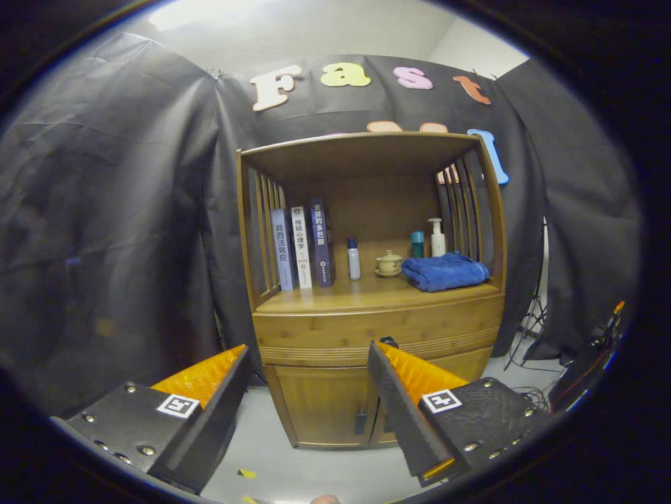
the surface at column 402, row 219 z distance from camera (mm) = 766
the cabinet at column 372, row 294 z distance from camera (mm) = 515
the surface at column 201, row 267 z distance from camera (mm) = 754
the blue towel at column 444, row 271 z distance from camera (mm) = 476
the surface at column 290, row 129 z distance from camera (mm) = 817
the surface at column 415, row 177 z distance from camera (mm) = 751
